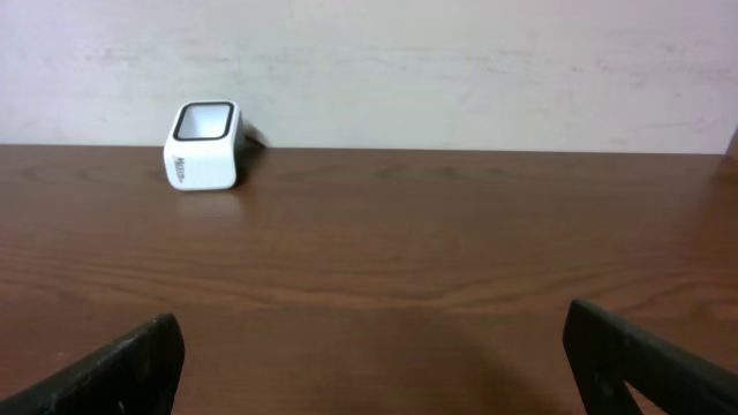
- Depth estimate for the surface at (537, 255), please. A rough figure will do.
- The z-distance from the camera to the surface at (537, 255) is 0.38 m.
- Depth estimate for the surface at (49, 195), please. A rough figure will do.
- The z-distance from the camera to the surface at (49, 195) is 0.48 m.
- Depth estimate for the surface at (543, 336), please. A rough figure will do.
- The z-distance from the camera to the surface at (543, 336) is 0.30 m.
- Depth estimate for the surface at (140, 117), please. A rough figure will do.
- The z-distance from the camera to the surface at (140, 117) is 0.60 m.
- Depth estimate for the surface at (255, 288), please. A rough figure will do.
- The z-distance from the camera to the surface at (255, 288) is 0.34 m.
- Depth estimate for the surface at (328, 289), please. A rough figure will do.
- The z-distance from the camera to the surface at (328, 289) is 0.34 m.
